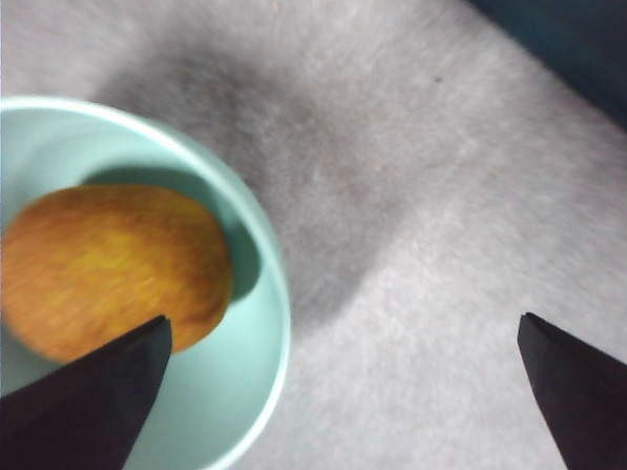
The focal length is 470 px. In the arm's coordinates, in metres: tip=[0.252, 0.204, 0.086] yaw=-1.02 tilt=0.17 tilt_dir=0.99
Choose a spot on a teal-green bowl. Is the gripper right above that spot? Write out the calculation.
Teal-green bowl: pixel (61, 143)
Where the gripper would land: (357, 260)
Offset right in the image ≈ -0.095 m
Offset up in the image ≈ 0.043 m
Image right, in the arm's axes = (cos(yaw), sin(yaw)) = (cos(-1.02), sin(-1.02)) = (0.523, -0.852)
Image up, in the arm's axes = (-sin(yaw), cos(yaw)) = (0.852, 0.523)
Move = offset right × image right + offset up × image up = -0.095 × (0.523, -0.852) + 0.043 × (0.852, 0.523) = (-0.013, 0.103) m
Target = tip + move = (0.252, 0.204) + (-0.013, 0.103) = (0.239, 0.307) m
Distance to move = √((-0.013)² + 0.103²) = 0.104 m
Lined up (within 0.02 m)? 0.104 ≥ 0.02, so no
